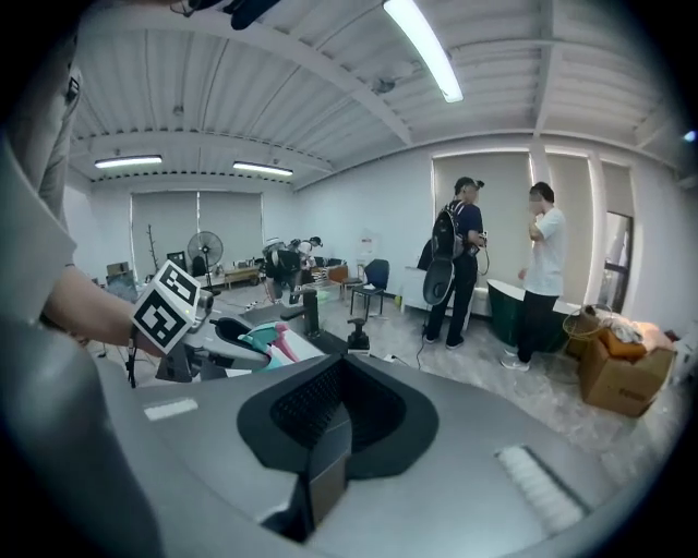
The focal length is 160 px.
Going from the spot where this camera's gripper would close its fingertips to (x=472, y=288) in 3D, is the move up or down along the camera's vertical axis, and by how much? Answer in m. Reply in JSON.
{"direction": "down", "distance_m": 0.072}

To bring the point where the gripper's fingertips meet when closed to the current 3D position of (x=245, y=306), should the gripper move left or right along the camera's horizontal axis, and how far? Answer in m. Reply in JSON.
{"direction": "left", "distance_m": 1.762}

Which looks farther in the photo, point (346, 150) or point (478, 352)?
point (346, 150)

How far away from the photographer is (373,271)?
96.15 inches

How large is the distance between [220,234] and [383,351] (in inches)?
176.90

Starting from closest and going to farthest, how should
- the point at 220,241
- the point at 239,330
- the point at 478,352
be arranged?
1. the point at 239,330
2. the point at 478,352
3. the point at 220,241

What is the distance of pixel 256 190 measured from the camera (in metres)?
3.780

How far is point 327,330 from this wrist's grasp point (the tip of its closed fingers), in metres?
2.018

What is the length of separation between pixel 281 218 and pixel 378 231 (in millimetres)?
2965

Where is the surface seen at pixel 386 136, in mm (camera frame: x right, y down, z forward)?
(635, -2284, 2195)

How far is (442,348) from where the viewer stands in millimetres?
1545

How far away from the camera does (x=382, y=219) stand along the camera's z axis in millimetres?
2936

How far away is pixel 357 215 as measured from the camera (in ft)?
10.744

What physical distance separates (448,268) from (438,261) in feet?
0.397

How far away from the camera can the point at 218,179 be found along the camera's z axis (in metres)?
3.063

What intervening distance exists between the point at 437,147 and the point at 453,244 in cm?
199.8

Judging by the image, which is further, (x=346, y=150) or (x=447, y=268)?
(x=346, y=150)

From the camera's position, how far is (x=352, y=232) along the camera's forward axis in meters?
3.416

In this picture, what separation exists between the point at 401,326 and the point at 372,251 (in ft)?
5.157

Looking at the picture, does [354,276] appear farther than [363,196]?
Yes

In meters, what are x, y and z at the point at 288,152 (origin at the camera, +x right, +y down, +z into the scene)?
(-1.108, -2.307, 2.548)

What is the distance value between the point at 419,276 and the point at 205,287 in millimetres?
4678

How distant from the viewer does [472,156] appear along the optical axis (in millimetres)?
1791

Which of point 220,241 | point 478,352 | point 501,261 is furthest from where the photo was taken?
point 220,241

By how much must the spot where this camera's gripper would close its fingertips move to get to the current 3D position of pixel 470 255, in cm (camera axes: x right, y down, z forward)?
(111.7, -23.5, 117.8)

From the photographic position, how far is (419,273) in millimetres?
2176

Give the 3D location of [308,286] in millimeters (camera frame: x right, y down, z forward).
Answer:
(-753, 198, 3052)
